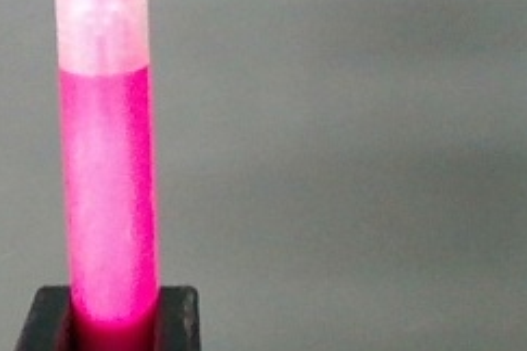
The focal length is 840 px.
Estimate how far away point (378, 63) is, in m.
0.352
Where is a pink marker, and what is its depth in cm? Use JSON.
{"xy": [107, 176], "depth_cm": 13.8}
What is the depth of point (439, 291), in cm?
37.7
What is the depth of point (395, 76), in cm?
35.3
